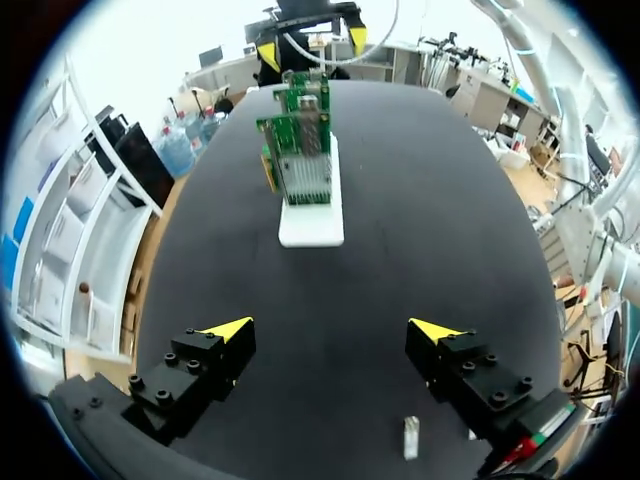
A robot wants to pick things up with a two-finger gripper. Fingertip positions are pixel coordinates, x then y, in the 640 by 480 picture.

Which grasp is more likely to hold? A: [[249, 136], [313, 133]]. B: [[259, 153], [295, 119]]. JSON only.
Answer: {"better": "B", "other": "finger_hits_object"}

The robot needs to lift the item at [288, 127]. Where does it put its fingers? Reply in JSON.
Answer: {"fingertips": [[250, 137], [341, 130]]}

